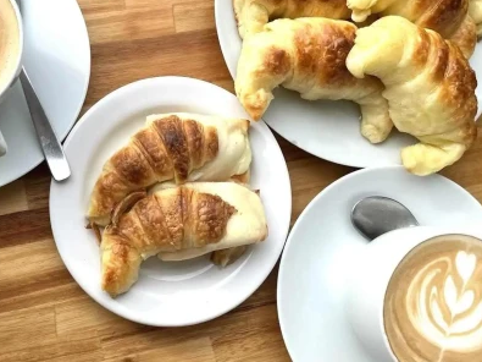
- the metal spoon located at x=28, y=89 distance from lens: 62.2 centimetres
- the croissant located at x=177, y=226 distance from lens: 62.2 centimetres
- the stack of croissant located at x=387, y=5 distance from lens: 65.5 centimetres
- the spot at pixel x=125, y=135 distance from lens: 65.0 centimetres
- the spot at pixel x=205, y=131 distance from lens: 62.8 centimetres
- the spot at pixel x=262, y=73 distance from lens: 62.9 centimetres
